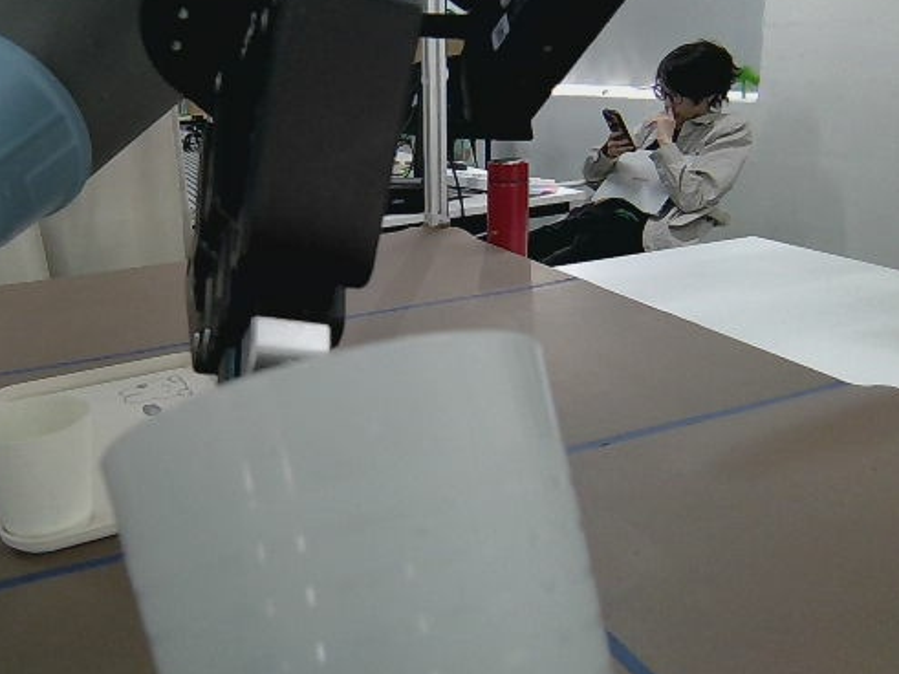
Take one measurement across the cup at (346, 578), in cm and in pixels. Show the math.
Real size ≈ 6.8 cm
Edges: (143, 623), (581, 527)
Size in pixels = √((581 - 143)² + (623 - 527)²) = 448 px
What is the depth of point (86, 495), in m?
0.590
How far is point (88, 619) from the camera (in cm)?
49.6
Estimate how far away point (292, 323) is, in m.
0.231
